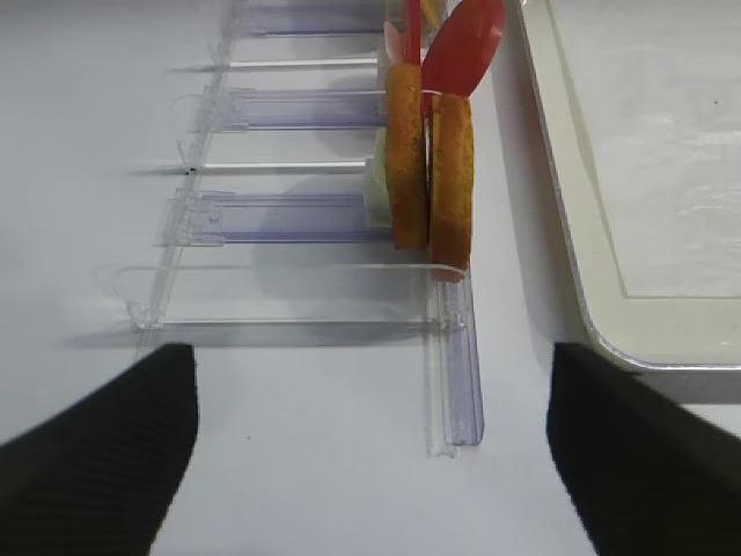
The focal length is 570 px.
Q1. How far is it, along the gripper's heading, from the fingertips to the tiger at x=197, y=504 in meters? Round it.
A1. This image doesn't seem to have a tiger in it.

